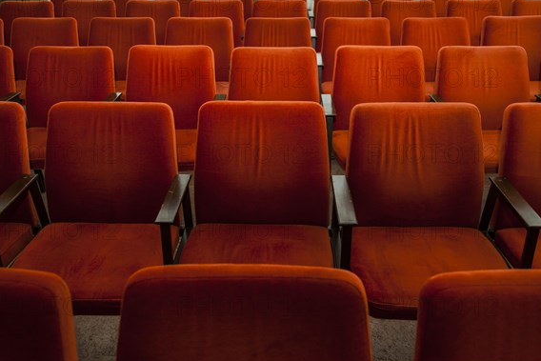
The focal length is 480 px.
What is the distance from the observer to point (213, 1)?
3682 millimetres

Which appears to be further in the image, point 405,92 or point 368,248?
point 405,92

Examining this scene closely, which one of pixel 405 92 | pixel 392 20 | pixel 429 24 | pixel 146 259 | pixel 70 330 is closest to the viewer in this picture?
pixel 70 330

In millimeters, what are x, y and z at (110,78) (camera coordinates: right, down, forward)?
(-817, -519, 2464)

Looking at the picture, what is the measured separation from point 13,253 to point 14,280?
3.41 feet

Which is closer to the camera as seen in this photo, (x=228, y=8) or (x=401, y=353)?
(x=401, y=353)

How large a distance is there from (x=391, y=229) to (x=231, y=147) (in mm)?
622

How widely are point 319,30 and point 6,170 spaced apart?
8.88 ft

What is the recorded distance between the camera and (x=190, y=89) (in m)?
2.41

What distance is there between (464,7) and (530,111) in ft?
7.97

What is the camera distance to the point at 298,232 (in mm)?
1659

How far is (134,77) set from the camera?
2.41 m

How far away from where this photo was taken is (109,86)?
2.47 metres

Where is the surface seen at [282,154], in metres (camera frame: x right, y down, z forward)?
(0.04, -0.09, 1.63)

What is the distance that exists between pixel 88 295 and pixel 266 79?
4.46 feet

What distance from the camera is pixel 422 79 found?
2.33m

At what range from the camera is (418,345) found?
788mm

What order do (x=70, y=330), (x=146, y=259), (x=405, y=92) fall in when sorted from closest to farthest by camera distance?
(x=70, y=330)
(x=146, y=259)
(x=405, y=92)

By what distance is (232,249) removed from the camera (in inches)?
62.4

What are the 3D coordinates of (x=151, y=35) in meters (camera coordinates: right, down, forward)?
(-0.76, -0.93, 3.12)

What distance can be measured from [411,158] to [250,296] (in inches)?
42.5

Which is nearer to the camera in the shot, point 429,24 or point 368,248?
point 368,248

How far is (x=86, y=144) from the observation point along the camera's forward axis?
5.46 ft
